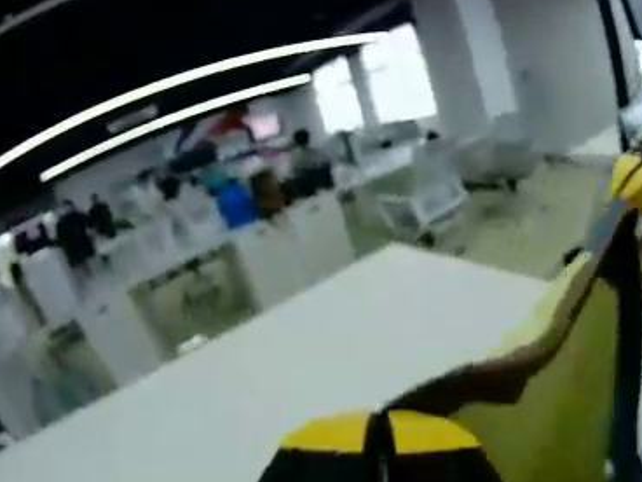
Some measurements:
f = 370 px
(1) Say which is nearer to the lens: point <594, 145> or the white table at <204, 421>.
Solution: white table at <204, 421>
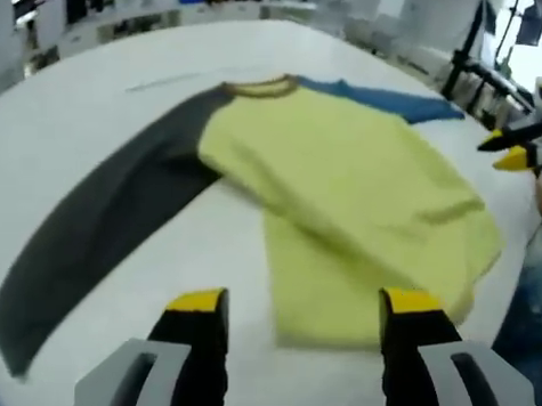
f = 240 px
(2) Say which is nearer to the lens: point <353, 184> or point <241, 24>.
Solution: point <353, 184>
